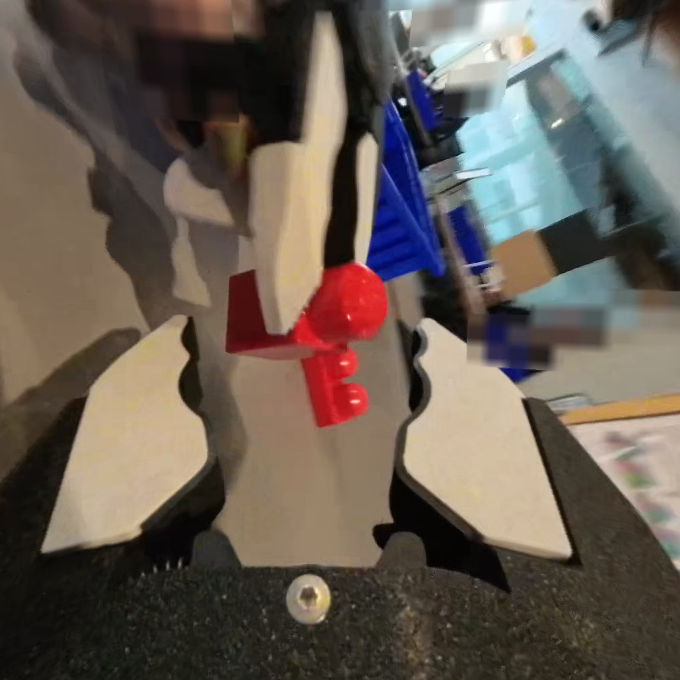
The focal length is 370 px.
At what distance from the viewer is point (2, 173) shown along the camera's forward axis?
14.3cm

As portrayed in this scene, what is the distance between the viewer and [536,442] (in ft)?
0.262

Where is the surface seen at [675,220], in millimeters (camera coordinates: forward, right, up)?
(3675, 3038, 1086)

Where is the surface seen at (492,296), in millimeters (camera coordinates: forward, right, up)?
(2163, 842, 242)

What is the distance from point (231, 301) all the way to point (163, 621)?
0.109 metres

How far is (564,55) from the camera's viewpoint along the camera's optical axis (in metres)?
4.949

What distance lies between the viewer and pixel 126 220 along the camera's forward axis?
19.2 centimetres

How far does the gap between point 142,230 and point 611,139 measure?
18.316ft

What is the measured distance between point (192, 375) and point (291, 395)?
18.4 centimetres

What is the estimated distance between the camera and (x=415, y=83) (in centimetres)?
294.9

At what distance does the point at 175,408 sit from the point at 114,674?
0.049 metres

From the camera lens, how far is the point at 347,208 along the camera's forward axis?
0.516 ft

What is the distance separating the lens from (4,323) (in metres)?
0.128

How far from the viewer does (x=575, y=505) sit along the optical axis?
0.067 metres

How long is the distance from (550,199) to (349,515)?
5.047m

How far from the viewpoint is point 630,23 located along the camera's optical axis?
459.6cm

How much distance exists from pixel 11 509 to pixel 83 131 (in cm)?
20.3

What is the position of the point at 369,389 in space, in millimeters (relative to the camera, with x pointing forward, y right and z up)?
(419, 32, -56)
